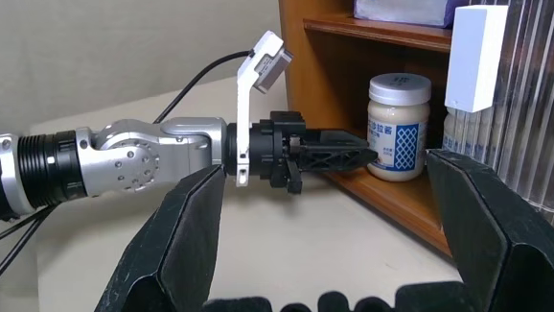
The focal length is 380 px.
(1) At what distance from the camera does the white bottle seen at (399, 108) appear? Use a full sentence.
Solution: Relative to the camera, the white bottle seen at (399, 108) sits at a depth of 317 mm.
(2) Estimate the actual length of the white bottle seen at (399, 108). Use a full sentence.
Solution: Judging from the image, the white bottle seen at (399, 108) is about 98 mm long.
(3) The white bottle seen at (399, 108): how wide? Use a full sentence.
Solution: Side to side, the width of the white bottle seen at (399, 108) is about 50 mm.
